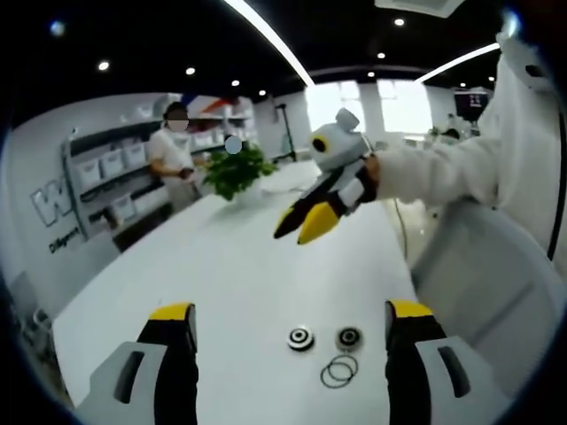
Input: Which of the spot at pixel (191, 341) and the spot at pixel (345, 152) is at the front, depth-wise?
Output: spot at pixel (191, 341)
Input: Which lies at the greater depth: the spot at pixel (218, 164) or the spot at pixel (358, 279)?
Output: spot at pixel (218, 164)
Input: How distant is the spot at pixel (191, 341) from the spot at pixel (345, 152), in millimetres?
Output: 251
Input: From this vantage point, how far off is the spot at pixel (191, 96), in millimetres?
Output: 2840
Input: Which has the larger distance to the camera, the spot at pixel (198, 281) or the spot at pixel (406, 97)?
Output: spot at pixel (406, 97)
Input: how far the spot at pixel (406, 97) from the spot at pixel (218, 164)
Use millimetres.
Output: 5551
